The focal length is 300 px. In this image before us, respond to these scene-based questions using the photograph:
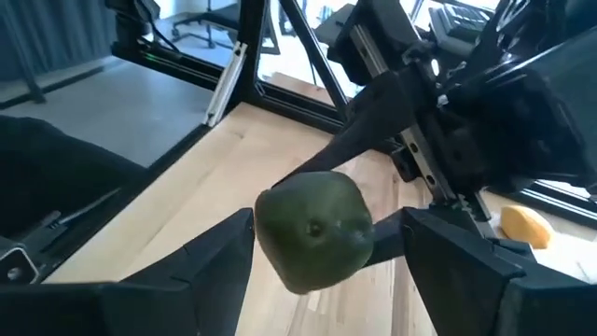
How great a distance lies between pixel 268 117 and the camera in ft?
1.813

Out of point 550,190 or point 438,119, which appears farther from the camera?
point 550,190

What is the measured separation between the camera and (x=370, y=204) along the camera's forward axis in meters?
0.439

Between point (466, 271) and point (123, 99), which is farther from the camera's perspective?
point (123, 99)

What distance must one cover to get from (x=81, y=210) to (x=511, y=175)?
0.376 m

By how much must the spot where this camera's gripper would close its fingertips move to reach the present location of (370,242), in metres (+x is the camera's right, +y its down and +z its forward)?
(0.014, 0.009, 0.005)

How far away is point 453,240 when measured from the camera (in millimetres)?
77

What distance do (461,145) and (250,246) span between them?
11.8 centimetres

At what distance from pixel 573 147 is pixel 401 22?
8.9cm

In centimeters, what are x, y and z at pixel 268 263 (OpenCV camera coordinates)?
(-3.9, 10.3, 32.6)

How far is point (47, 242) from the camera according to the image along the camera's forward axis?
0.911 ft

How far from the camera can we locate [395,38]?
0.481 ft

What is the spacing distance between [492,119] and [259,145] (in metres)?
0.375

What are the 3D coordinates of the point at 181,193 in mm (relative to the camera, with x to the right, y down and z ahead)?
(-151, 31, 369)

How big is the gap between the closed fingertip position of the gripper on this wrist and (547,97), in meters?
0.091

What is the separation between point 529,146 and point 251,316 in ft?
0.839

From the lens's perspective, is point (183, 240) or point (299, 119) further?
point (299, 119)

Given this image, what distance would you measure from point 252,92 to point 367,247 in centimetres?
48.8

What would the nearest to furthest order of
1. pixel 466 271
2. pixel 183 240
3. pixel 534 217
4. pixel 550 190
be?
pixel 466 271
pixel 183 240
pixel 534 217
pixel 550 190

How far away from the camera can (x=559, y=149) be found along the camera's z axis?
0.119m

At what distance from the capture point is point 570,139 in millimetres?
112

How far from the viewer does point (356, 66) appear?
0.189m

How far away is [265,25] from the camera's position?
1.632ft

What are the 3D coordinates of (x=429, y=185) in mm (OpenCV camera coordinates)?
(72, 10, 174)

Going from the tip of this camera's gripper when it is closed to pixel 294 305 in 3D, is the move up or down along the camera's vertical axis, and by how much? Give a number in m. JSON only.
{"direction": "down", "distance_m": 0.117}

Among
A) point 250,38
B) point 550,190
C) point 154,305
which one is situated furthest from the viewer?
point 550,190

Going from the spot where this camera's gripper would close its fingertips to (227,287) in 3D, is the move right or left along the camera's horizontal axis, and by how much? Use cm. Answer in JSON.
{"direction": "left", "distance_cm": 3.0}
